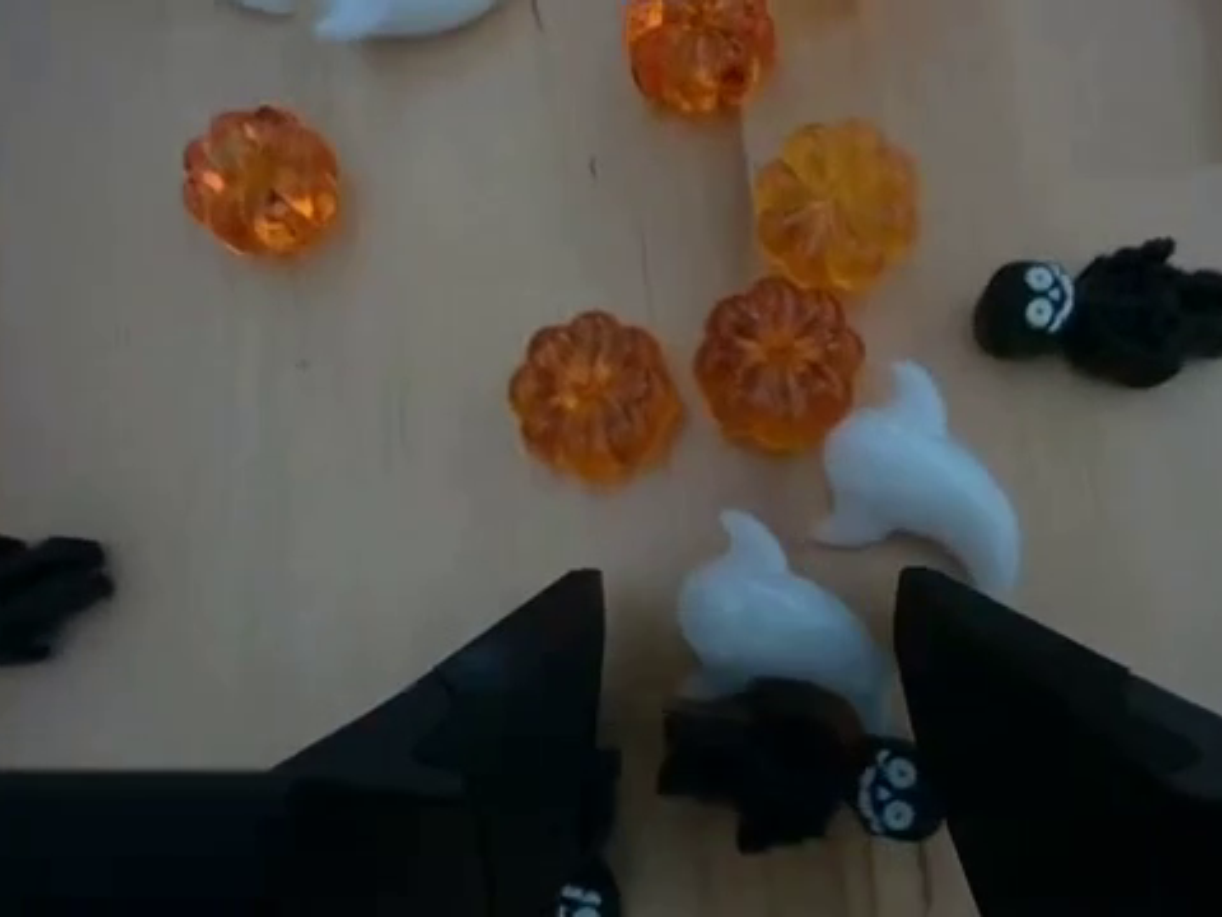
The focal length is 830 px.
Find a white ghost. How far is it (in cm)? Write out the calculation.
Pixel: (775, 620)
Edges: (678, 596), (868, 632)
Size in pixels = √((868 − 678)² + (632 − 596)²) = 193 px
Actual size ≈ 2.5 cm
Depth = focal length × actual size ÷ size in pixels = 830 × 2.5 ÷ 193 = 10.8 cm
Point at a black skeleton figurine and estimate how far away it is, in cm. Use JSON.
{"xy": [787, 760], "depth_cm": 10.2}
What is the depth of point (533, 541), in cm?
11.9
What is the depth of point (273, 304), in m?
0.130
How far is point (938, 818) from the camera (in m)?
0.099
